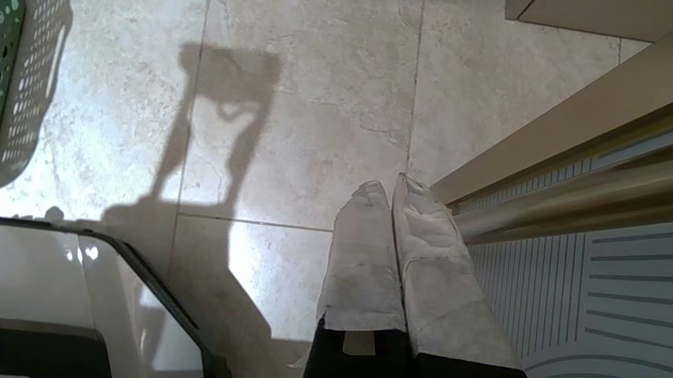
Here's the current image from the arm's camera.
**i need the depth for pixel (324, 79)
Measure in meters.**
0.79 meters.

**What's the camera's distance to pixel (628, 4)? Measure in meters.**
0.72 meters.

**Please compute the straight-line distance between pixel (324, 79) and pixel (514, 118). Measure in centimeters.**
31 centimeters.

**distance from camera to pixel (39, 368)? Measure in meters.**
0.48 meters.

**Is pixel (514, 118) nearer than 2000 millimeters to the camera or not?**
Yes.

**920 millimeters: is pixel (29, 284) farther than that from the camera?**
No.

